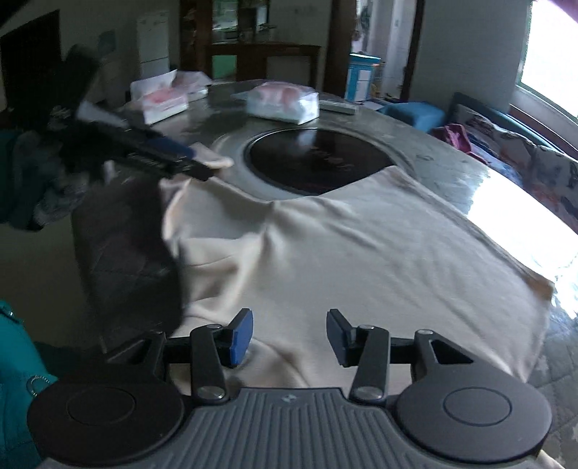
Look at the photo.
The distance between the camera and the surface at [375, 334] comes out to 93 millimeters.
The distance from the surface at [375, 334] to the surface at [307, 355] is 83 millimeters.
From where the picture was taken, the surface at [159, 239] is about 238 millimeters away.
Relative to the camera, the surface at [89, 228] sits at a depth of 243 millimeters.
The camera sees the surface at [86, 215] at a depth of 259 millimeters.
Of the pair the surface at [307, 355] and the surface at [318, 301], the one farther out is the surface at [318, 301].
